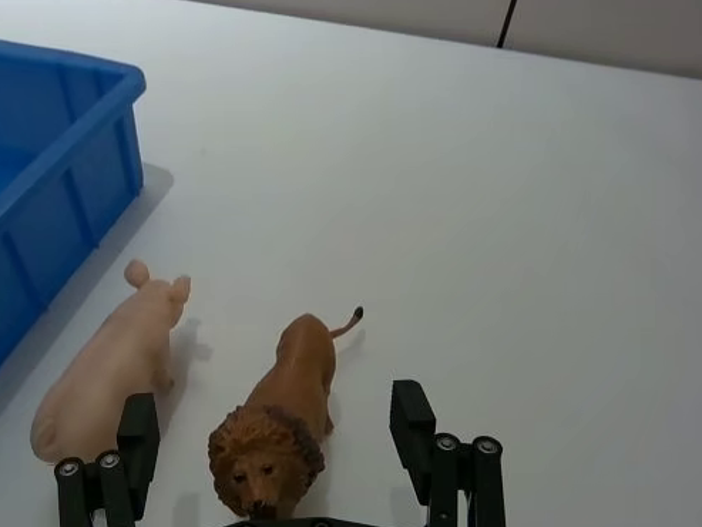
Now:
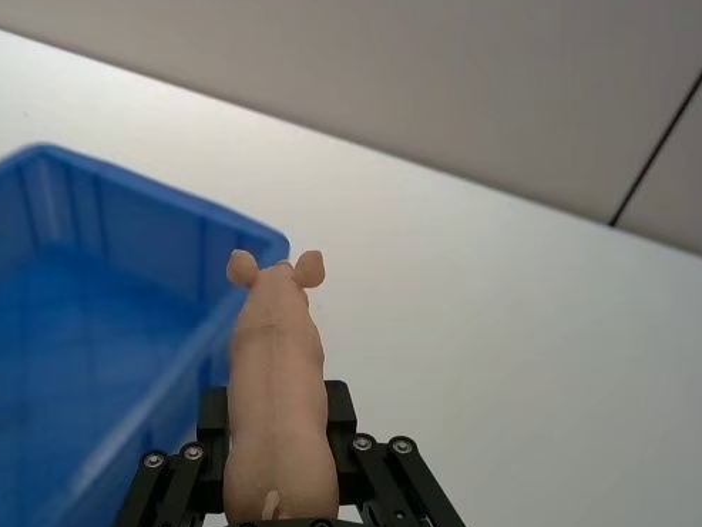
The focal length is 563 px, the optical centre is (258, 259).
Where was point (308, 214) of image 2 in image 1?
[194, 77]
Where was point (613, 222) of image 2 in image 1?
[499, 44]
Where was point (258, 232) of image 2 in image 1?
[112, 69]
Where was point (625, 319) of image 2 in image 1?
[504, 122]
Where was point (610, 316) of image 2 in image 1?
[489, 122]
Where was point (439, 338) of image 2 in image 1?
[322, 162]
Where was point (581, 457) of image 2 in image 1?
[454, 237]
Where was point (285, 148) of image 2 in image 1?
[170, 23]
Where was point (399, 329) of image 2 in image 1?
[283, 160]
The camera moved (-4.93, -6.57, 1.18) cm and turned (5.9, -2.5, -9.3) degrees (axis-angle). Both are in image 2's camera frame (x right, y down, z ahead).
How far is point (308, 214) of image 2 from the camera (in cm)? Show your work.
In image 1: (194, 77)
Lens distortion: small
Corrected for the turn = (194, 77) rotated by (-5.9, 2.5, 9.3) degrees = (245, 134)
Parallax in y = 134 − 214 = -80 px
Pixels from centre = 134 − 259 = -125 px
Depth = (focal length × move down − pixels from centre × move ahead) / parallax = (563 × (-6.57) − (-125) × 1.18) / (-80) = (-3698.91 − (-147.5)) / (-80) = -3551.41 / (-80) = 44.4 cm
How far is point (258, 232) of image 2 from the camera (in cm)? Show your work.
In image 1: (112, 69)
Lens distortion: small
Corrected for the turn = (112, 69) rotated by (-5.9, 2.5, 9.3) degrees = (168, 115)
Parallax in y = 115 − 232 = -117 px
Pixels from centre = 115 − 259 = -144 px
Depth = (focal length × move down − pixels from centre × move ahead) / parallax = (563 × (-6.57) − (-144) × 1.18) / (-117) = (-3698.91 − (-169.92)) / (-117) = -3528.99 / (-117) = 30.2 cm
